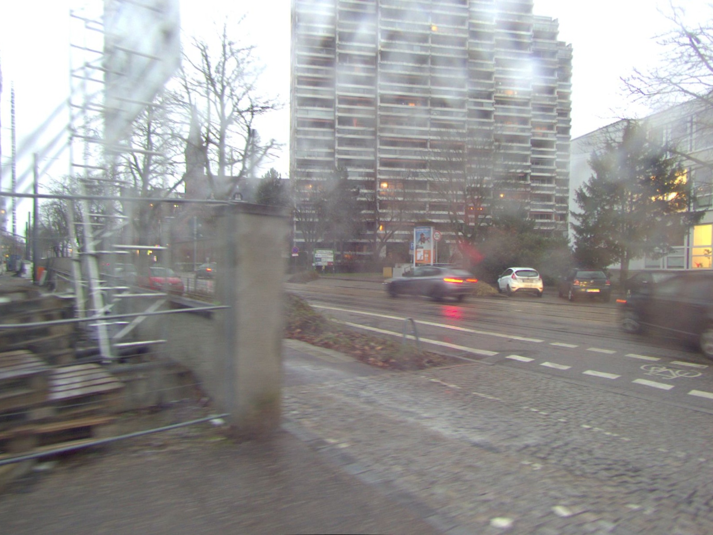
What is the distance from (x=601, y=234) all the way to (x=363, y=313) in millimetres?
18588

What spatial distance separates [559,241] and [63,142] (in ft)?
98.6

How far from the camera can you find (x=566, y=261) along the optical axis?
1069 inches

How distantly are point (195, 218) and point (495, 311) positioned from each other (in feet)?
41.2

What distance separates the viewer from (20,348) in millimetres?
5306

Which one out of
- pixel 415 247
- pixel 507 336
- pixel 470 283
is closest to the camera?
pixel 507 336

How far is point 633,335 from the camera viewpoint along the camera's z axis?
10.1 metres

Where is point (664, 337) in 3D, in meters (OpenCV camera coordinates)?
(6.71, 1.46, 9.82)

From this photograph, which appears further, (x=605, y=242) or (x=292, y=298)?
(x=605, y=242)

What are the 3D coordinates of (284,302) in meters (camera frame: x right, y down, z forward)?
(-1.83, 0.86, 10.98)

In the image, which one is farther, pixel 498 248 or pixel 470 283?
pixel 498 248

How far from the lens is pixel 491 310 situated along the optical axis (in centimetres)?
1485

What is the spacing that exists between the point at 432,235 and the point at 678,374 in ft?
63.4

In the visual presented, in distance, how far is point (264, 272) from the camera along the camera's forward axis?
1959 inches

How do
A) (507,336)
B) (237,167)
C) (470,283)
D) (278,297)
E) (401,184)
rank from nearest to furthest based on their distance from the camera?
(507,336)
(278,297)
(237,167)
(470,283)
(401,184)

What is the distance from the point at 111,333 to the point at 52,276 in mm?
23272

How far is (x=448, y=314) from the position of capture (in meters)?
13.6

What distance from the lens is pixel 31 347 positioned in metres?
4.82

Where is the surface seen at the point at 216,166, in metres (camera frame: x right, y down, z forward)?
(-5.01, -3.46, 15.50)

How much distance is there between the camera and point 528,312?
46.6 feet

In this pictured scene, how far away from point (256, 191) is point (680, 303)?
61.5 m

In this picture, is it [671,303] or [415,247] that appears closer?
[671,303]

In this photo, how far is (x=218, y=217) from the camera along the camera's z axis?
15.3m
